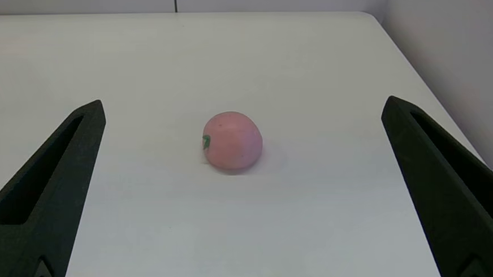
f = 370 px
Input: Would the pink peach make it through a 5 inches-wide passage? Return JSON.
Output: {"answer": true}
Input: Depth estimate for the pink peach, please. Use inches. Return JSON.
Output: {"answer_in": 13.5}
